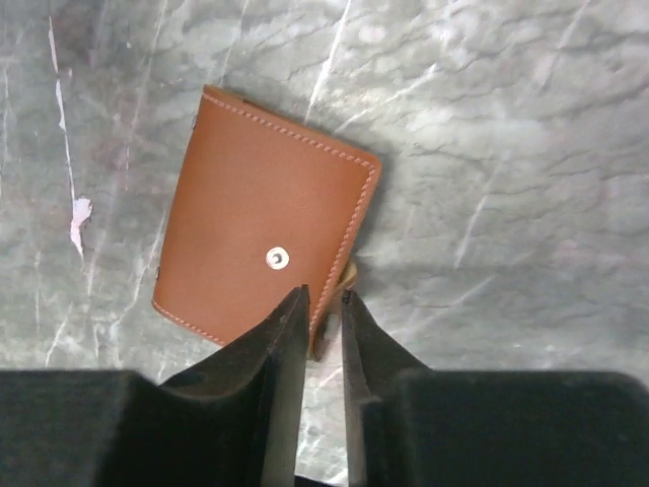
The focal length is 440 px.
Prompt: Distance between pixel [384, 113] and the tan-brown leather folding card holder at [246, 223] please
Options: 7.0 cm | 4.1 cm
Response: 7.0 cm

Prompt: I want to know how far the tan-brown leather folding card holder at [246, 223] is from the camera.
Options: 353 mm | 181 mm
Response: 181 mm

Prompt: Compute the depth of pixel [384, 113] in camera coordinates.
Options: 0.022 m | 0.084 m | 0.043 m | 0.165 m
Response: 0.165 m

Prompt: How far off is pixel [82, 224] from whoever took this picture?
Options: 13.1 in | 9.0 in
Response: 9.0 in

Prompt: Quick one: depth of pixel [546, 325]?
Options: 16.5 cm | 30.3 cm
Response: 16.5 cm

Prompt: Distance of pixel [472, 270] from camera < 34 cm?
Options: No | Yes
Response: Yes

